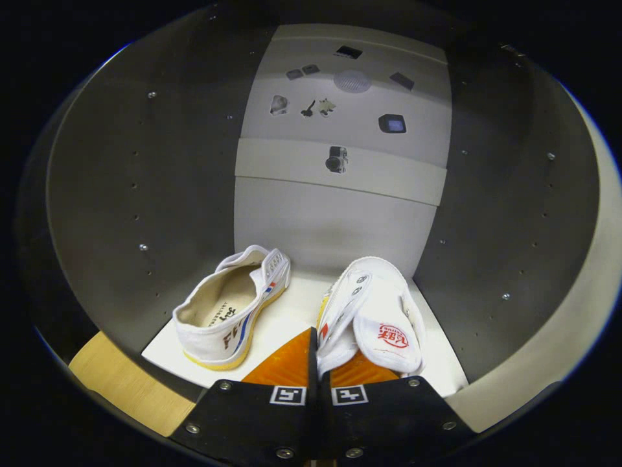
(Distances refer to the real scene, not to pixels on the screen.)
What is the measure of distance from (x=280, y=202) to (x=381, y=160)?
0.174 meters

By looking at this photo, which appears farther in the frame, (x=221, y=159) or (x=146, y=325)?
(x=221, y=159)

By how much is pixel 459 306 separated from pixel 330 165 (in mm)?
285

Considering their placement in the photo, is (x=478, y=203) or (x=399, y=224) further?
(x=399, y=224)

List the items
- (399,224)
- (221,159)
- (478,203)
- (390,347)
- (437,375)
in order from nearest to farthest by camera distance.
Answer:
(390,347) < (437,375) < (478,203) < (221,159) < (399,224)

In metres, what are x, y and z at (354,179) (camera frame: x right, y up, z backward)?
(0.064, 0.093, -0.307)

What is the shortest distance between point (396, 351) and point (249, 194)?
12.40 inches

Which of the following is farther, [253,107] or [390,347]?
[253,107]

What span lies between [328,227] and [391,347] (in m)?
0.257

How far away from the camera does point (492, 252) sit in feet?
0.524

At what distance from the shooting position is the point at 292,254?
1.188ft

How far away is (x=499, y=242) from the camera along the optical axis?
15.1cm

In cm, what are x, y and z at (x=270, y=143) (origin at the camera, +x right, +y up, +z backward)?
(-6.3, 16.0, -29.9)

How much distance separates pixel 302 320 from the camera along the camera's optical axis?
0.773 ft

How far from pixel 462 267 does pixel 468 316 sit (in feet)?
0.234

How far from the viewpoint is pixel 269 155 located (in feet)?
1.003

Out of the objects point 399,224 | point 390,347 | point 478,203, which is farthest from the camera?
point 399,224

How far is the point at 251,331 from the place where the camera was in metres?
0.187

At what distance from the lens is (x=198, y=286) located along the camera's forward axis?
0.575ft

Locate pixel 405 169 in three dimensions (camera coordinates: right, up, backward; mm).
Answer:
(145, 115, -291)

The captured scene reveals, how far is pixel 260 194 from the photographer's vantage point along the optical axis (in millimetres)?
329

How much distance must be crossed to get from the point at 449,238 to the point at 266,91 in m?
0.391

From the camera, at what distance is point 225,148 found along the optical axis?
26.8 centimetres
